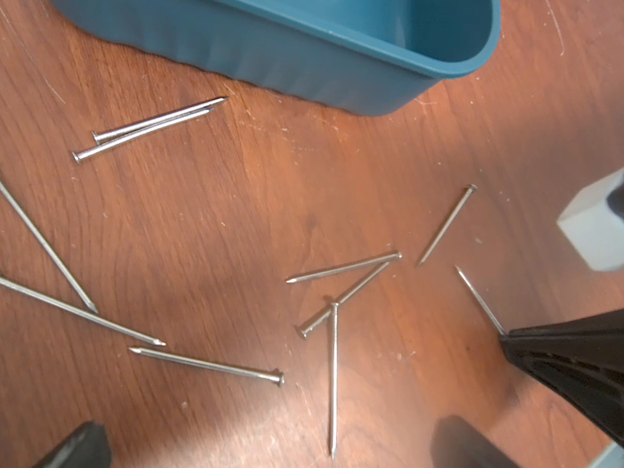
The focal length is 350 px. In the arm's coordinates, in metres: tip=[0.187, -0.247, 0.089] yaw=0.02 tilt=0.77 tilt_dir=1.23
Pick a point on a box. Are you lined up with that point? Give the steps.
Box: at (243, 39)
Where the gripper would land, going straight down: (221, 381)
Error right in the image ≈ -0.004 m
Error up in the image ≈ 0.144 m
Image right, in the arm's axes = (cos(yaw), sin(yaw)) = (cos(0.02), sin(0.02)) = (1.000, 0.020)
Image up, in the arm's axes = (-sin(yaw), cos(yaw)) = (-0.020, 1.000)
Move = error right × image right + error up × image up = -0.004 × (1.000, 0.020) + 0.144 × (-0.020, 1.000) = (-0.007, 0.144) m
Goal = tip + move = (0.187, -0.247) + (-0.007, 0.144) = (0.180, -0.103) m
Distance to move = √((-0.007)² + 0.144²) = 0.144 m
Lined up (within 0.02 m)? 0.144 ≥ 0.02, so no
